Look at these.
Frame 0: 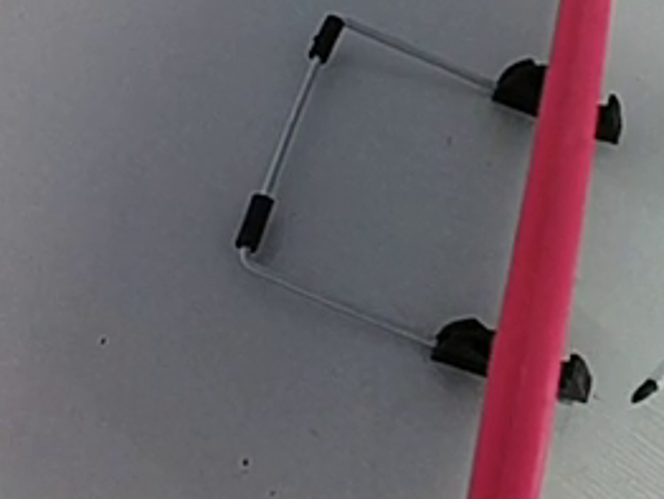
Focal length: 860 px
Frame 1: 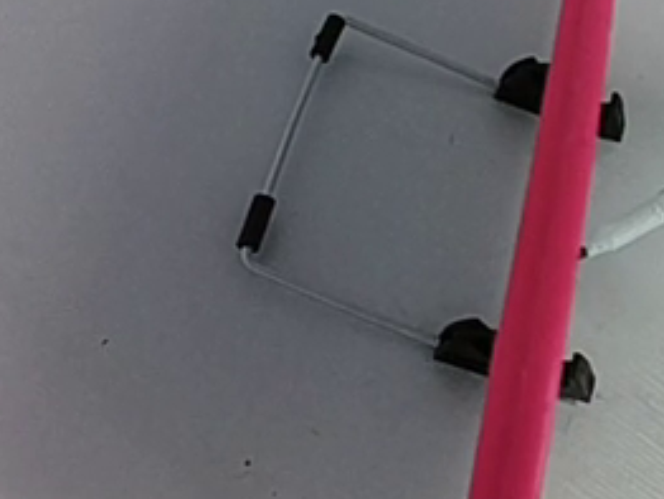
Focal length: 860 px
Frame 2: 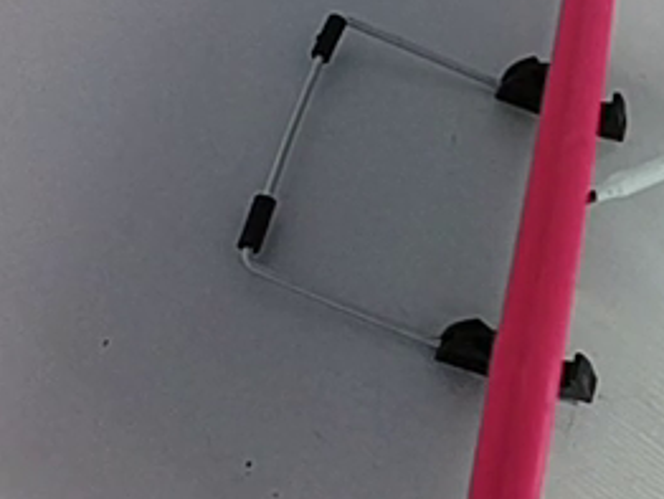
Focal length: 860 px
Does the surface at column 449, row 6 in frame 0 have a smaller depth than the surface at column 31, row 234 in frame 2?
Nope.
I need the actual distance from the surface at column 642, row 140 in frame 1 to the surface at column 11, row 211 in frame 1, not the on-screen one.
34.1 centimetres.
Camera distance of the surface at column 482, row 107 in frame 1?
46.2 centimetres.
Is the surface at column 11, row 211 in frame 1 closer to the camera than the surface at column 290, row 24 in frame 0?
Yep.
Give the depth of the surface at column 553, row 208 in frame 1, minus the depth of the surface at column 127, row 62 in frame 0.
-37.0 centimetres.
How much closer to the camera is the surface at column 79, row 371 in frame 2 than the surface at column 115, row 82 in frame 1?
6.5 centimetres.
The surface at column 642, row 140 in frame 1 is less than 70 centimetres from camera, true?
Yep.
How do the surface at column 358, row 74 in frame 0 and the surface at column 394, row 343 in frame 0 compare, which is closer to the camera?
The surface at column 394, row 343 in frame 0.
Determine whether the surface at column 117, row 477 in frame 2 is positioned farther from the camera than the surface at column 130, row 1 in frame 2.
Nope.
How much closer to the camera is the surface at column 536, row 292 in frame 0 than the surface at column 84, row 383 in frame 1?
29.8 centimetres.
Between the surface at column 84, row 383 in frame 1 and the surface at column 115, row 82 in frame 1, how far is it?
15.9 centimetres.
